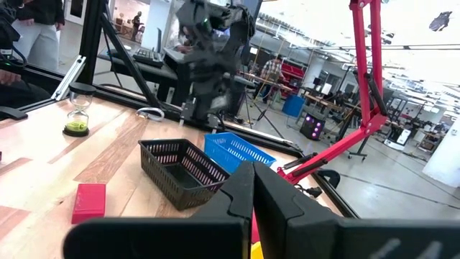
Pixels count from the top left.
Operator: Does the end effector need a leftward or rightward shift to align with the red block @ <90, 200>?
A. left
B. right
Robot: A
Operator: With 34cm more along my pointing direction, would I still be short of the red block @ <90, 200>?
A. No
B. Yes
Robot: A
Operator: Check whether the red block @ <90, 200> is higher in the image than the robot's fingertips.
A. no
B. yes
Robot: A
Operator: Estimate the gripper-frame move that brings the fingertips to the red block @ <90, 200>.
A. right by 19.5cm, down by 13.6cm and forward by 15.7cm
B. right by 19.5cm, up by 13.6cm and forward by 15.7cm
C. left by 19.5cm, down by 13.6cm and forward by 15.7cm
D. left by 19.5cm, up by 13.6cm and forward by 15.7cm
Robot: C
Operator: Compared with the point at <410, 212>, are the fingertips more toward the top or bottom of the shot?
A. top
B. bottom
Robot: A
